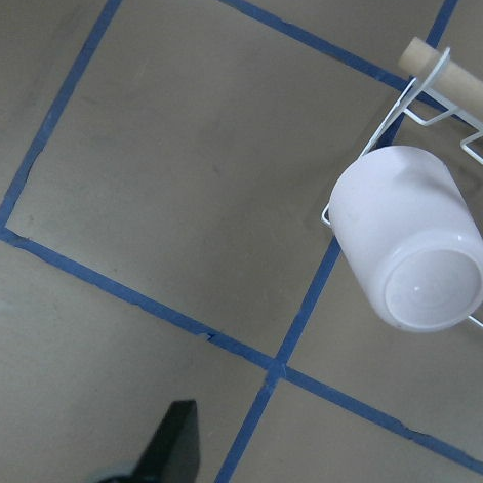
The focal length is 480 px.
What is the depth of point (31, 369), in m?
0.36
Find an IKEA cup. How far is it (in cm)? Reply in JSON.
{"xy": [408, 236], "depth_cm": 21.2}
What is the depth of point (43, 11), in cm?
36.8
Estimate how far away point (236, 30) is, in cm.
37.2
